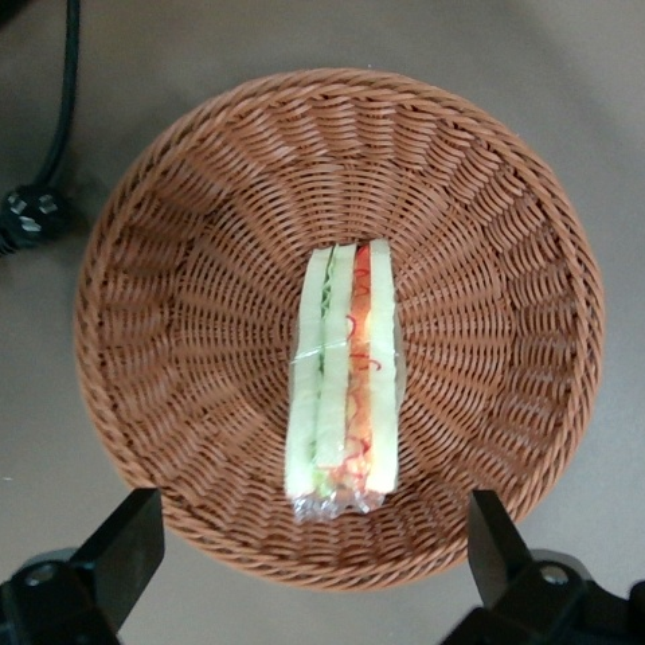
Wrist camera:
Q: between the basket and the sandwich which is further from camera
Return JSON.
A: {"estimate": "basket"}
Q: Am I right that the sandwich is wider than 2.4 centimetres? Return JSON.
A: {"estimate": true}
